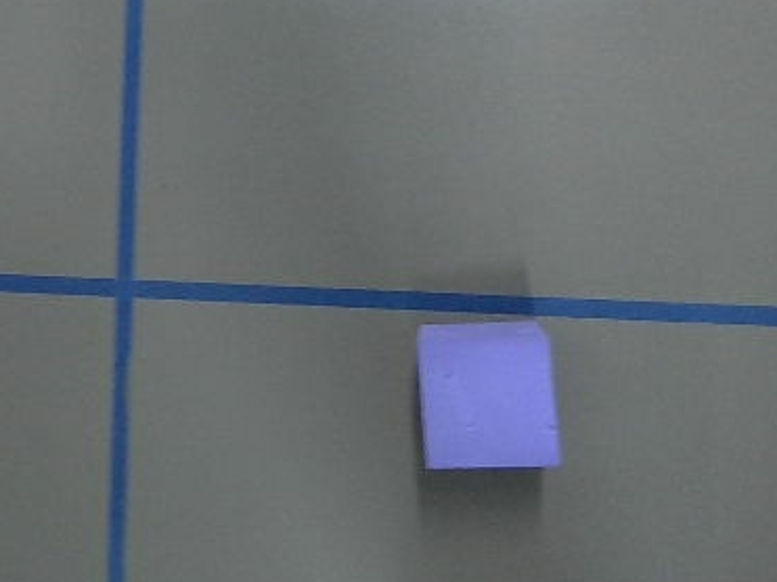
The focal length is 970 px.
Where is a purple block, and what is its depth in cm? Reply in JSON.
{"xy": [486, 375], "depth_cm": 44.9}
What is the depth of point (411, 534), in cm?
49.5
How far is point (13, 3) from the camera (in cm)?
54.8
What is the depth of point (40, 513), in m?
0.517
